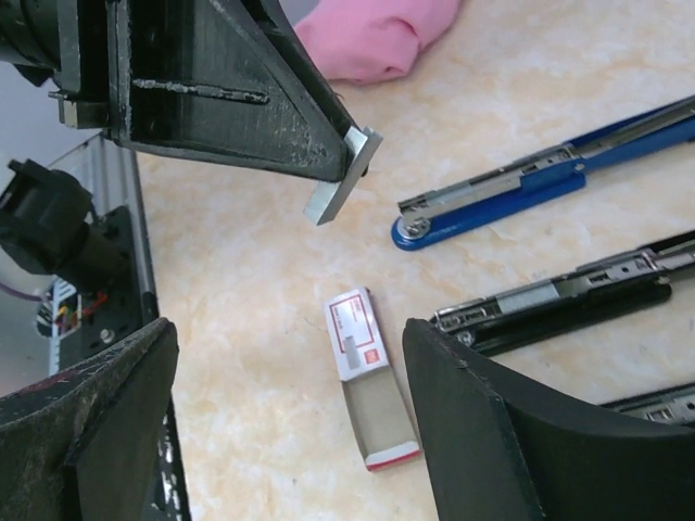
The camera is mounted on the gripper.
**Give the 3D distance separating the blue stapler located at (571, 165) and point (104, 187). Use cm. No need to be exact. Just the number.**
55

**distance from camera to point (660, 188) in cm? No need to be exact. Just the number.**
36

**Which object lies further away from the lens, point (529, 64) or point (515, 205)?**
point (529, 64)

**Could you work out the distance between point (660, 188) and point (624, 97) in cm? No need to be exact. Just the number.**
10

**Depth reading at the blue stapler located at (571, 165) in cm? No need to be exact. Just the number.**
36

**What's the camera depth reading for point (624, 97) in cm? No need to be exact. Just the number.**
41

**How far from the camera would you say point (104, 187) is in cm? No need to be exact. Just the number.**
61

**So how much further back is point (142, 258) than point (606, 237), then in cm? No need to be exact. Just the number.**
15

